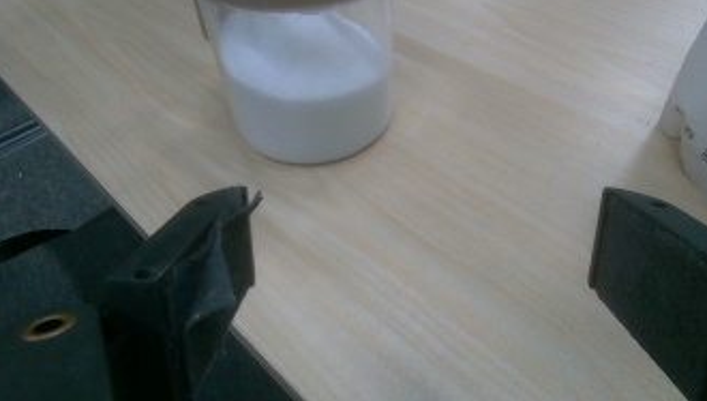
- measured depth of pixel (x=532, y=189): 7.8 inches.
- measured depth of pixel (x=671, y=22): 11.2 inches.
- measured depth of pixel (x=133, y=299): 2.7 inches.
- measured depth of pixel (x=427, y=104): 9.5 inches.
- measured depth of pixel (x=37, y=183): 44.6 inches.
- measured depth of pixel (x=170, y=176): 8.6 inches.
